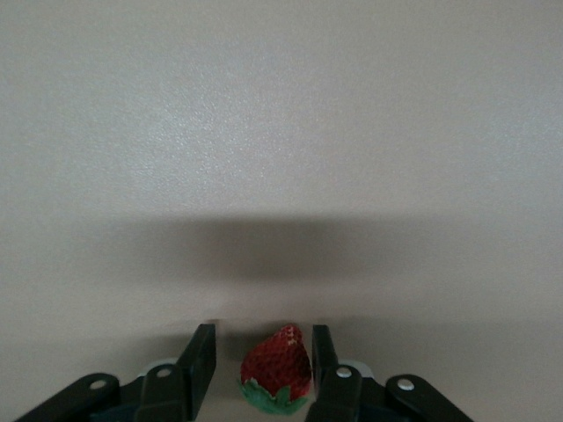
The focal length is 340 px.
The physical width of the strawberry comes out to thirty millimetres.
